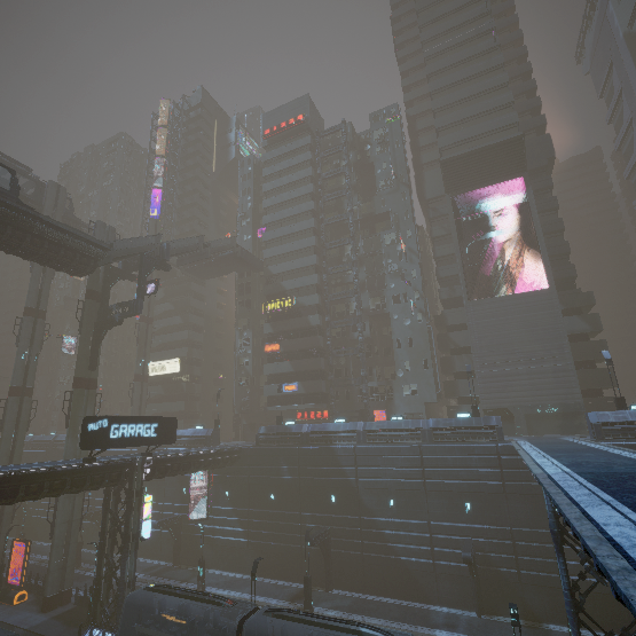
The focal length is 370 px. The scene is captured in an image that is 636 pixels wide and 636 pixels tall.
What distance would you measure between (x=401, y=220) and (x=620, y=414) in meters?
33.5

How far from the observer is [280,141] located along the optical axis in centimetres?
6176

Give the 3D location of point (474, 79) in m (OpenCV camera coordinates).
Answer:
(19.92, -30.40, 47.70)

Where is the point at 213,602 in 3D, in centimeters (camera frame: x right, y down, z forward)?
(-555, 1503, 1911)

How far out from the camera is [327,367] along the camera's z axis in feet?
164

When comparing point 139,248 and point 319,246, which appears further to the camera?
point 319,246

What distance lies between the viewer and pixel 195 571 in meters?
37.1

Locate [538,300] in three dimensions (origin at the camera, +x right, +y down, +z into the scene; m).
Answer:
(24.07, -1.89, 41.12)

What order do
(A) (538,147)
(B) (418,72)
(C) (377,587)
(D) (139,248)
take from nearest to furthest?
(C) (377,587) → (D) (139,248) → (A) (538,147) → (B) (418,72)

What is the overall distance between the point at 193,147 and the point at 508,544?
8002 cm

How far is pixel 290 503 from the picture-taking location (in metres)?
35.8

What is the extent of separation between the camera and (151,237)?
3872 centimetres

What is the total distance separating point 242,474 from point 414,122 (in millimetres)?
56421

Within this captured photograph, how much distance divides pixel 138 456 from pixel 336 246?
37006 mm

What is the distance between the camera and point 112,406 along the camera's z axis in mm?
77991

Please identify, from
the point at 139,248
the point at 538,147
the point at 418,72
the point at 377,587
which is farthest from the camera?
the point at 418,72

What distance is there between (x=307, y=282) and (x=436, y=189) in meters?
22.3

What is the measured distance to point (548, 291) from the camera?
40.9 metres

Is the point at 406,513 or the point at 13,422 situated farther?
the point at 13,422

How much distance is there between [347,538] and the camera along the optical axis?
32743 millimetres

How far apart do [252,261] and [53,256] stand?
2819cm

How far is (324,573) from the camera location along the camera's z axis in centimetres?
3296

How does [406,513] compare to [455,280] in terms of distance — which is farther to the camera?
[455,280]
